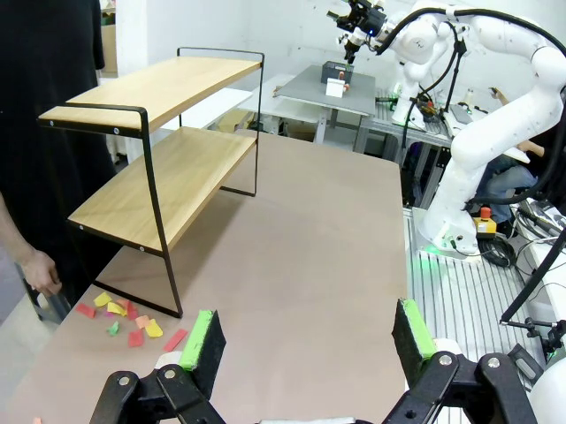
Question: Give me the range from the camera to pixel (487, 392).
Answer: 76 millimeters

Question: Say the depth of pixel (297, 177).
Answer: 921 millimeters

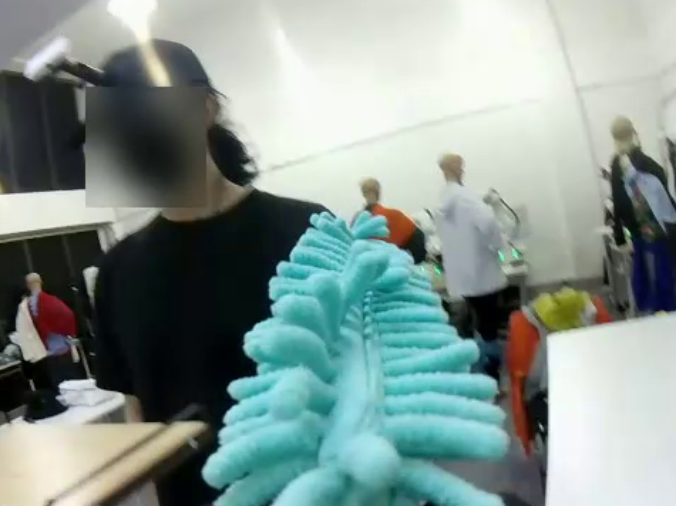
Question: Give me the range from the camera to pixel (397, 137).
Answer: 5884 millimeters

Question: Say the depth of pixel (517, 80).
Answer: 5648 millimeters

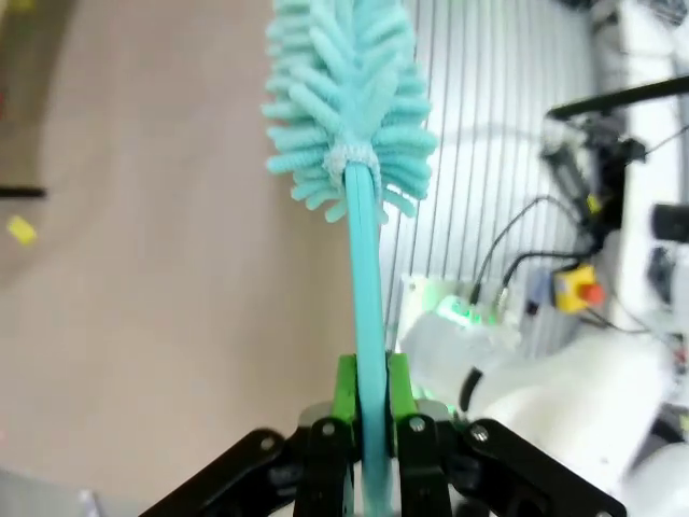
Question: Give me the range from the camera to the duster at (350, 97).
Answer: 129 millimeters

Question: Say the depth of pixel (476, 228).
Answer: 616 millimeters

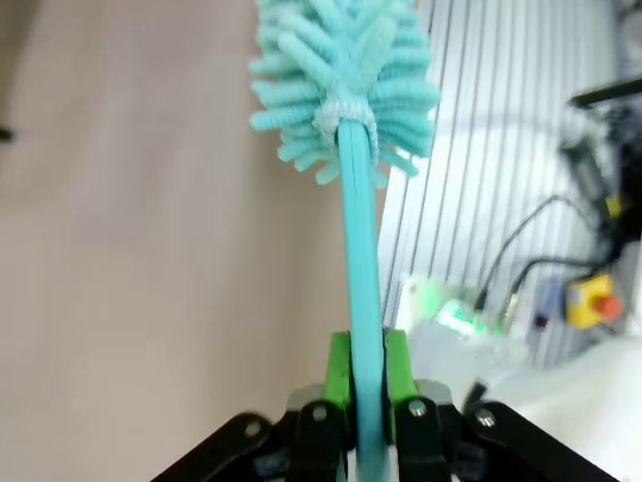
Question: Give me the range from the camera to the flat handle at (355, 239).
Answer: 125 millimeters

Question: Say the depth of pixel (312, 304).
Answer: 428 millimeters

